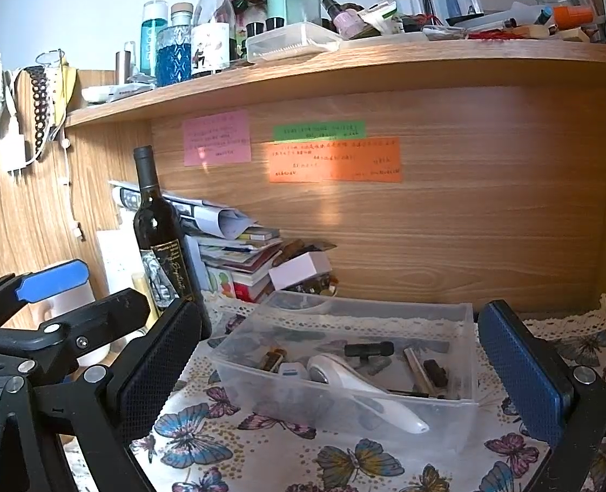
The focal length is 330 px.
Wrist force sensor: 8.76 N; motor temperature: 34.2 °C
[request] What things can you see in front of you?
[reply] I can see a clear plastic bin with small items in it, a dark bottle, a pile of books and papers, coloured notes on a wooden panel, a cluttered shelf, and a butterfly-patterned cloth.
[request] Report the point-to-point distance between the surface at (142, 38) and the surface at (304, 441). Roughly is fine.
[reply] Around 58 cm.
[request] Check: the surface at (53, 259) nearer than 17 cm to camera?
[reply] No.
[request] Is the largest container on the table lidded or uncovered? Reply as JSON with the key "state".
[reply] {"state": "uncovered"}
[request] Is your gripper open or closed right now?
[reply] My gripper is open.
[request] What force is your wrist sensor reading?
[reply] 8.76 N
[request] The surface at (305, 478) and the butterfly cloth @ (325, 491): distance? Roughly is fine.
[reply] Around 2 cm.
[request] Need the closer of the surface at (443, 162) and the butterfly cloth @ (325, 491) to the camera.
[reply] The butterfly cloth @ (325, 491).
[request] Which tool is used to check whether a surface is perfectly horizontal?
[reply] A spirit level
